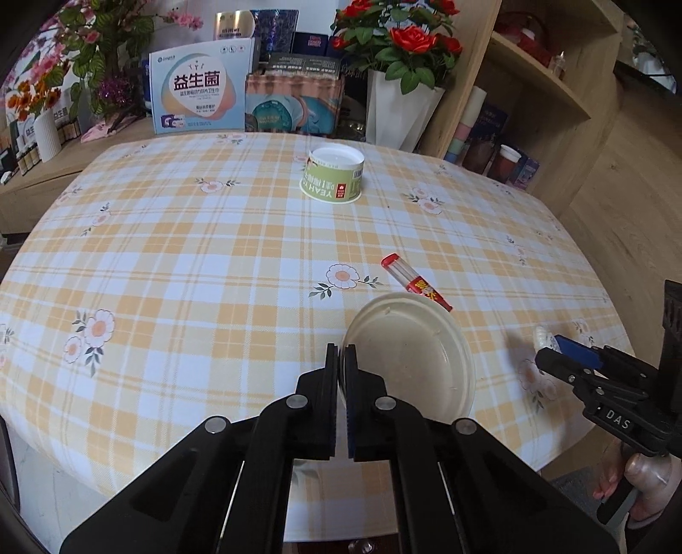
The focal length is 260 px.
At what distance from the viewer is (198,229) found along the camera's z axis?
0.832ft

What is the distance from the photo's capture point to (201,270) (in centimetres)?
22.2

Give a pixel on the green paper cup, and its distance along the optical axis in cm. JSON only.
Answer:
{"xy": [333, 175], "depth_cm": 29.8}

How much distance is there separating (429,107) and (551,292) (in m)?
0.442

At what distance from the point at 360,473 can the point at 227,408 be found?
0.102m

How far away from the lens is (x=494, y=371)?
8.35 inches

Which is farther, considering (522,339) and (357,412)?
(522,339)

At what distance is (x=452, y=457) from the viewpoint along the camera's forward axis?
0.181 ft

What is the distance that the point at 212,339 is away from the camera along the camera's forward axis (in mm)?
185

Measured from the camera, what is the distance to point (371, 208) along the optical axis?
33.3 centimetres

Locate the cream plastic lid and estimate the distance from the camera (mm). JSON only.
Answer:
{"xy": [411, 354], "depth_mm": 146}

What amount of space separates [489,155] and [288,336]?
0.705 m

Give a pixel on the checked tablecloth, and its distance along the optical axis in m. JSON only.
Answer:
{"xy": [192, 256], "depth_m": 0.230}

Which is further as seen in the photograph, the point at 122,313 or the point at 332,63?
the point at 332,63

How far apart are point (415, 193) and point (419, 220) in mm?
76

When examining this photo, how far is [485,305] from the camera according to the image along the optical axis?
0.866 ft

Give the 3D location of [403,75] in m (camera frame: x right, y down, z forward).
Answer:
(0.112, -0.359, 0.338)

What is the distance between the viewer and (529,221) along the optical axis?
455mm

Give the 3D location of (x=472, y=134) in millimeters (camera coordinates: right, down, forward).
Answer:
(456, -507, 705)

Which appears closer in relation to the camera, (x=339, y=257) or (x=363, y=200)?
(x=339, y=257)
